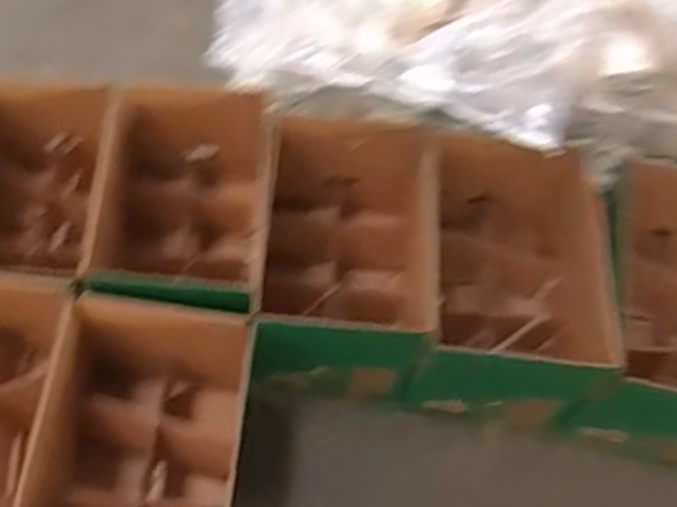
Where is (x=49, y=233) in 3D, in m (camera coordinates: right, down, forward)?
(-0.566, -0.040, 1.518)

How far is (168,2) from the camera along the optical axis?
6.084 feet

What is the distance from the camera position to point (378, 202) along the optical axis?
5.053 feet

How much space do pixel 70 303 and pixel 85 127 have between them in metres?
0.464

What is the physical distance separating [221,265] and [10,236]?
1.431 ft

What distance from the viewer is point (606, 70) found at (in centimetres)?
129.2

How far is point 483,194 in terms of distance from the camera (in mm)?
1594

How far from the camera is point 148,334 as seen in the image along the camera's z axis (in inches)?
49.35

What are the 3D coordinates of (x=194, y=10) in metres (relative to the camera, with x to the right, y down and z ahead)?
(-0.334, -0.567, 1.826)

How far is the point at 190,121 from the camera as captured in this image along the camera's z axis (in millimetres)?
1503

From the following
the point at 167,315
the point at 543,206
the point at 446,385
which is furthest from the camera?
the point at 543,206

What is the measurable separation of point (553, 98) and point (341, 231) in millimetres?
476

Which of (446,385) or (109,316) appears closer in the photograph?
(109,316)

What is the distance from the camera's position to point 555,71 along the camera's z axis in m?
1.282

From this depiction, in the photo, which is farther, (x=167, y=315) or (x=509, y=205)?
(x=509, y=205)

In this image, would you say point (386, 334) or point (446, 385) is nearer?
point (386, 334)

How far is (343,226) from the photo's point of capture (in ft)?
5.048

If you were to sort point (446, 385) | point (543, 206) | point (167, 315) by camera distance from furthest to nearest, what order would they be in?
1. point (543, 206)
2. point (446, 385)
3. point (167, 315)

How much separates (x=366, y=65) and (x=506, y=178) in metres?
0.399

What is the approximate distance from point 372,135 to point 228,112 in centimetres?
28.0

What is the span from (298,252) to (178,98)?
0.373 m

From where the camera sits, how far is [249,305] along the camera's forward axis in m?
1.237

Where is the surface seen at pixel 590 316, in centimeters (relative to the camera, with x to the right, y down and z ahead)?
(43.3, 10.9, 143.3)
